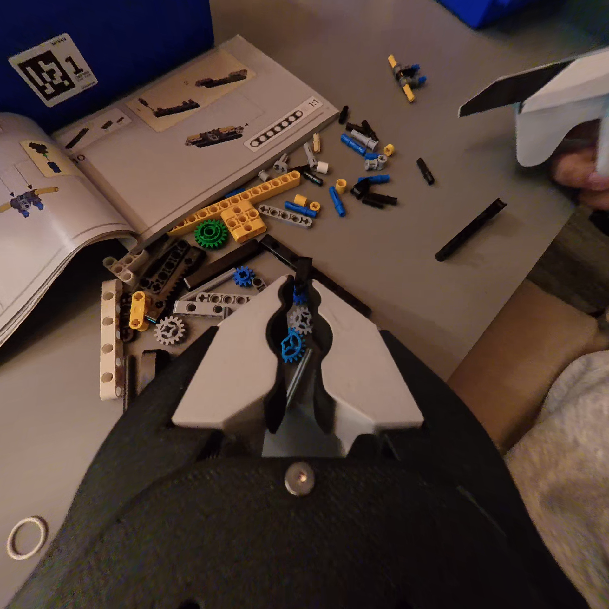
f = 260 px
Looking at the surface at (334, 383) and the surface at (83, 88), the one further back is the surface at (83, 88).
The 3D distance between the surface at (83, 59) and the surface at (80, 464) comes to 0.26 metres.
Of the surface at (498, 260) and the surface at (327, 448), the more distant from the viewpoint is the surface at (498, 260).
In camera coordinates, the surface at (44, 170) has a depth of 0.15 metres.
The distance between the camera and the surface at (80, 464) comes out to 0.13 metres.
